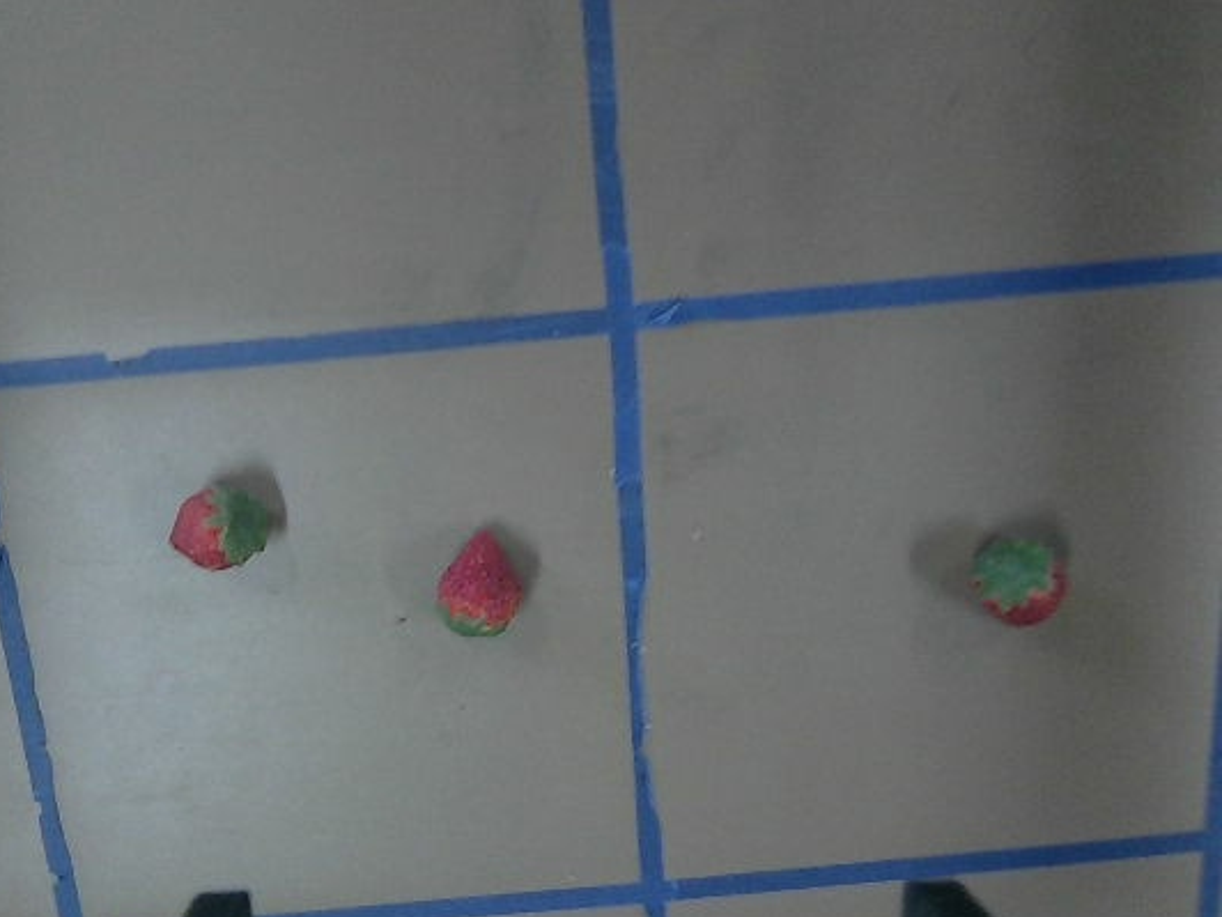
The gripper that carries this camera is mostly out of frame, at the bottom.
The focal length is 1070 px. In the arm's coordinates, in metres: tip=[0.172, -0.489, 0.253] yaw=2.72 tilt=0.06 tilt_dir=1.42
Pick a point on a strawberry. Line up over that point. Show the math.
Strawberry: pixel (478, 594)
Going straight down, the gripper lands at: (517, 572)
Offset right in the image: about -0.015 m
Offset up in the image: about -0.004 m
Image right, in the arm's axes = (cos(yaw), sin(yaw)) = (cos(2.72), sin(2.72)) = (-0.912, 0.409)
Image up, in the arm's axes = (-sin(yaw), cos(yaw)) = (-0.409, -0.912)
Move = offset right * image right + offset up * image up = -0.015 * (-0.912, 0.409) + (-0.004) * (-0.409, -0.912) = (0.015, -0.002) m
New position = tip + move = (0.172, -0.489) + (0.015, -0.002) = (0.187, -0.491) m
Length of the move = sqrt(0.015^2 + (-0.002)^2) = 0.015 m
Lined up before moving (within 0.02 m)? 0.015 < 0.02, so yes
